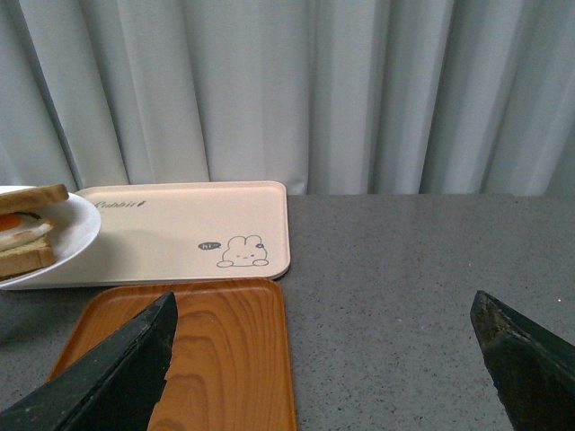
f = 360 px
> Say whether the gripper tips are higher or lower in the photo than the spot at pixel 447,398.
In the photo, the gripper tips appear higher than the spot at pixel 447,398.
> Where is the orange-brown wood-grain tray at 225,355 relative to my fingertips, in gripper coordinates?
Go 7.1 cm left, 22.1 cm down and 16.0 cm forward.
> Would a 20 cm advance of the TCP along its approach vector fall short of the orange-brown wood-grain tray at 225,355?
No.
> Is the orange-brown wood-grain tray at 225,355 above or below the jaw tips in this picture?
In the picture, the orange-brown wood-grain tray at 225,355 is below the jaw tips.
